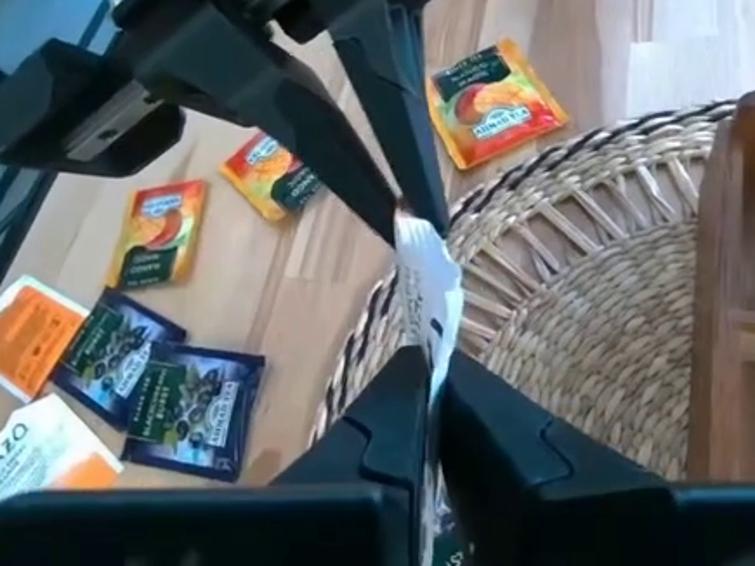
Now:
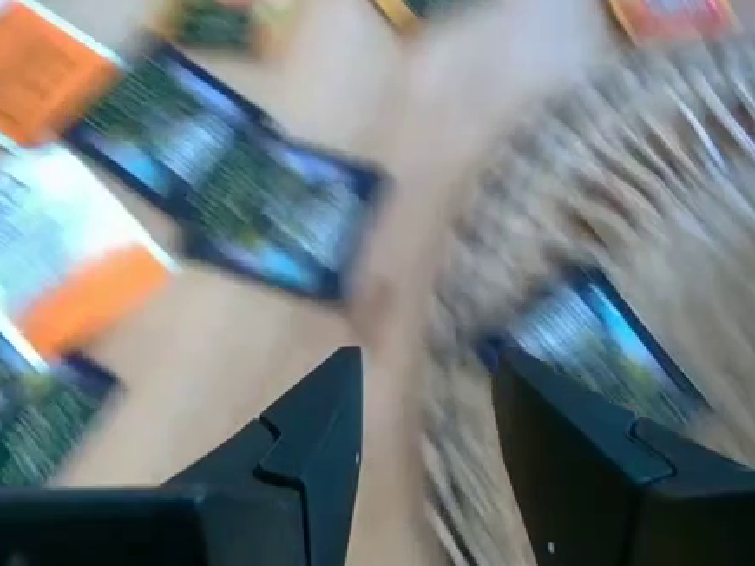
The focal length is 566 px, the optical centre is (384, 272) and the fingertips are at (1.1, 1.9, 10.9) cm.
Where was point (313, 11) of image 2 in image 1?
[212, 230]
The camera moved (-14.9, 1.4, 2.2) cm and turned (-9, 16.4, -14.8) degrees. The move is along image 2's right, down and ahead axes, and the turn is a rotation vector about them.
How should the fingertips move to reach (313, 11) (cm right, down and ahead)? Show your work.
In image 1: (212, 230)
Lens distortion: small
With the camera's turn undone = (212, 230) rotated by (9, -16.4, 14.8) degrees = (37, 52)
Parallax in x = 37 - 313 = -276 px
Pixels from centre = 37 - 384 = -347 px
Depth = (focal length * move right - pixels from centre * move ahead) / parallax = (566 * (-14.9) - (-347) * 2.2) / (-276) = (-8433.4 - (-763.4)) / (-276) = -7670 / (-276) = 27.8 cm
Right of the camera = (x - centre x) * depth / focal length = (313 - 384) * 27.8 / 566 = -3.5 cm
Down from the camera = (y - centre y) * depth / focal length = (11 - 272) * 27.8 / 566 = -12.8 cm
Offset = (right, down, depth) - fingertips = (-3.5, -12.8, 27.8) - (1.1, 1.9, 10.9) = (-4.6, -14.7, 16.9) cm
Would the fingertips close on that exact spot? no
